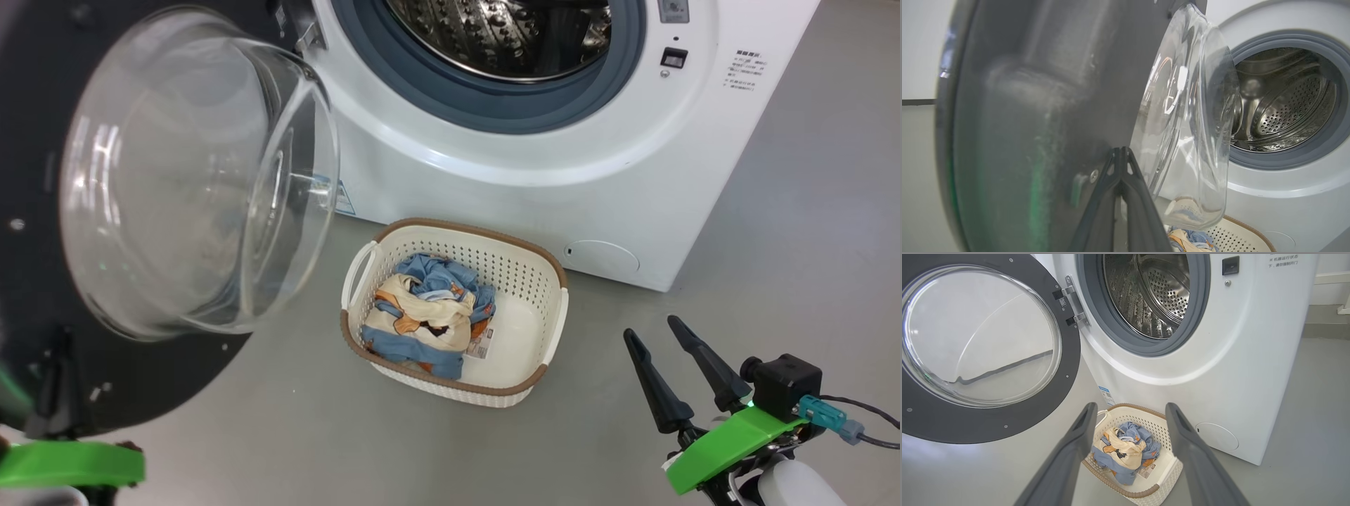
[INFO] closer to camera (the surface at (x=1102, y=311) vs the surface at (x=1225, y=270)): the surface at (x=1225, y=270)
[INFO] the basket near (x=1147, y=418) distance from lens: 50.4cm
[INFO] which farther the surface at (x=1121, y=447) or the surface at (x=1280, y=399): the surface at (x=1121, y=447)
[INFO] the surface at (x=1286, y=353) camera distance: 22.3cm
